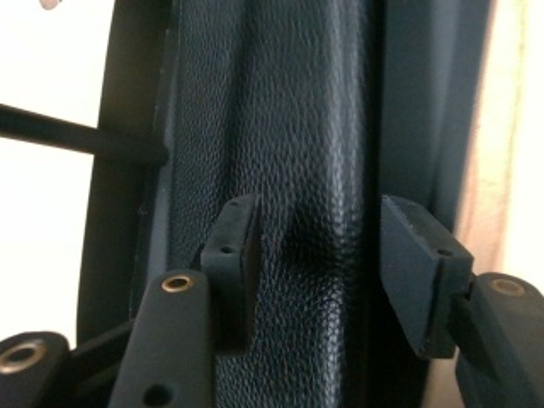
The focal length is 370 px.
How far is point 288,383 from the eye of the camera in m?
0.112

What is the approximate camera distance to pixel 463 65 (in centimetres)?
12.0

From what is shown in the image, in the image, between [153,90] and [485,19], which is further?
[153,90]

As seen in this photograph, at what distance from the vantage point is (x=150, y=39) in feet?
0.610

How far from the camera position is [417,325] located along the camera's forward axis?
0.257 feet

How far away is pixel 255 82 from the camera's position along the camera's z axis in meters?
0.143

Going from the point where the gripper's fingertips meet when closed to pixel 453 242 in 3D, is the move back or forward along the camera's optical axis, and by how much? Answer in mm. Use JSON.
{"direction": "back", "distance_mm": 38}

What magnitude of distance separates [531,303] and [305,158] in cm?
7.1

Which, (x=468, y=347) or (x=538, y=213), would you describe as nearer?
(x=468, y=347)

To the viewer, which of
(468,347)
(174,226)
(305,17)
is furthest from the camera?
(174,226)

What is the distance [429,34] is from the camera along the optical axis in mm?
126

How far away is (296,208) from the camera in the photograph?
117mm

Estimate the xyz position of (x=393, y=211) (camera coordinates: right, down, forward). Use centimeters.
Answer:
(3.0, 0.2, 9.1)

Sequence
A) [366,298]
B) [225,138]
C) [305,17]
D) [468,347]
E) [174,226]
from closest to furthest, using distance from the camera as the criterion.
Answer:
1. [468,347]
2. [366,298]
3. [305,17]
4. [225,138]
5. [174,226]

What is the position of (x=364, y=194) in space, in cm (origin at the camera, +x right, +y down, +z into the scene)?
(2.6, -0.3, 10.2)

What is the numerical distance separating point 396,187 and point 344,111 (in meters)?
0.035

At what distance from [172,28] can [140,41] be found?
21 mm

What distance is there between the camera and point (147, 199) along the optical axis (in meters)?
0.193

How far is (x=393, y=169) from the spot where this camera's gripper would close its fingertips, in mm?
38

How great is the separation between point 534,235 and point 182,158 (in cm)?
14.5

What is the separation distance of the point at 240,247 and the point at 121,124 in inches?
5.12

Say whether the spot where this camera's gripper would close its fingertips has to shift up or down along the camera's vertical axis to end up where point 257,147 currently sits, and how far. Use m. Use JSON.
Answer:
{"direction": "up", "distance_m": 0.029}

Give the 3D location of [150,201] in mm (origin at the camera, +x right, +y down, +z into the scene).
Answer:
(-63, -1, 193)

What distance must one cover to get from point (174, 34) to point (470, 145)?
0.153 meters

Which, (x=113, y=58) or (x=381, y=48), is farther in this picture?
(x=113, y=58)

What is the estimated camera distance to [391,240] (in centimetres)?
9.2

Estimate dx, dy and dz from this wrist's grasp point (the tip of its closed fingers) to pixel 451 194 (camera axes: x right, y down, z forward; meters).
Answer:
(0.046, -0.011, 0.007)
